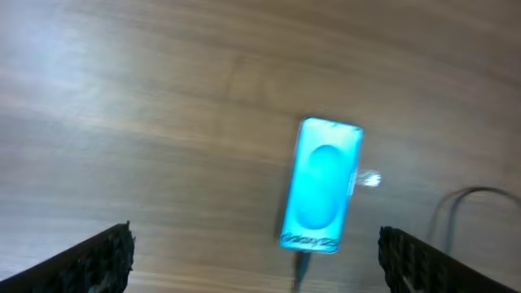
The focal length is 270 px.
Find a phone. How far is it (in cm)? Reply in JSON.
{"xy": [330, 138], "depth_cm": 28.4}
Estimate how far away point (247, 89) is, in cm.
27.2
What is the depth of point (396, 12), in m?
0.295
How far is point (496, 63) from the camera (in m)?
0.326
